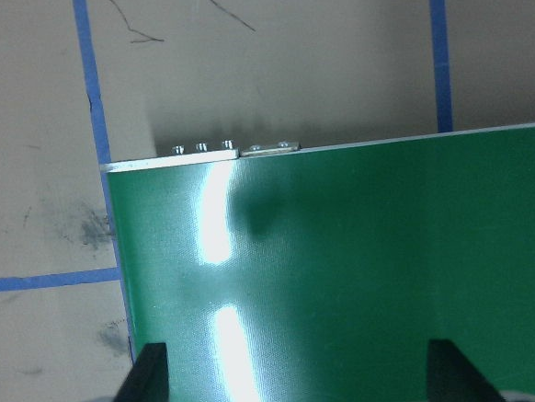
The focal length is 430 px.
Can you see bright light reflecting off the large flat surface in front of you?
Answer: Yes, bright streaks of light are reflecting off it.
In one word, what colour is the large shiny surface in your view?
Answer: Green
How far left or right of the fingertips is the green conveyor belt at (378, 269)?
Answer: 5.3 cm right
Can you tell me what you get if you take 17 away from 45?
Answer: It's 28
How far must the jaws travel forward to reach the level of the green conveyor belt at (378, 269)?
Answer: about 7.9 cm
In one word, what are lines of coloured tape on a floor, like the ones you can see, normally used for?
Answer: Marking
